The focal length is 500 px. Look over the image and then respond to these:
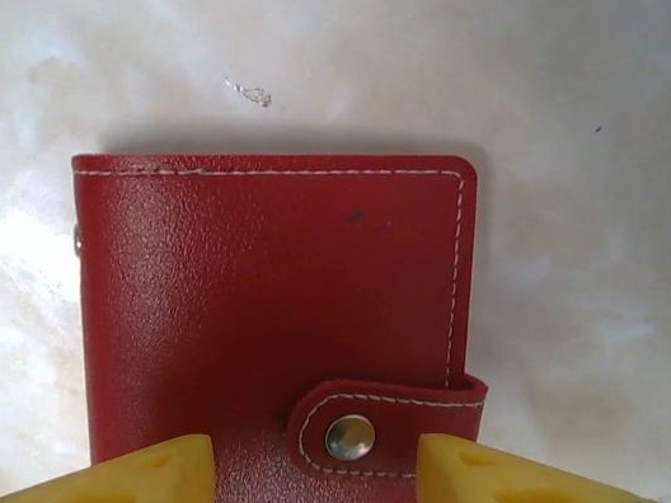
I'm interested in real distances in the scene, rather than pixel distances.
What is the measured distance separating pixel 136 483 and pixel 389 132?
0.08 m

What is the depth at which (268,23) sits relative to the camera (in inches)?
3.94

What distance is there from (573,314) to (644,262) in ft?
0.06

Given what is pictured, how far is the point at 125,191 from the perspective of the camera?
0.293 feet

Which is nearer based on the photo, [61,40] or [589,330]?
[61,40]

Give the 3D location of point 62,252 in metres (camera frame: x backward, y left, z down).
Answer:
(-0.105, 0.059, 0.000)

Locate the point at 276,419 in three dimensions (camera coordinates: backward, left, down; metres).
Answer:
(-0.097, 0.012, 0.033)

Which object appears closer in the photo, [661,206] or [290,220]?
[290,220]

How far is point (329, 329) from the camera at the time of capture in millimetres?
96

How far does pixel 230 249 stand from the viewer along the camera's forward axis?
92 mm

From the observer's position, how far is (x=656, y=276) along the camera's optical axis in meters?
0.12

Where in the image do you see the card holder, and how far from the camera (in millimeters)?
[276,290], 94 millimeters

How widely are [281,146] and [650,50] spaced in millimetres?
79

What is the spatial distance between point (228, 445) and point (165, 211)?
1.86 inches

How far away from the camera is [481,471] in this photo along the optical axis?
0.242 feet

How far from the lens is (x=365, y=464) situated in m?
0.10

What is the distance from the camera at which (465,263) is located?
0.322 feet
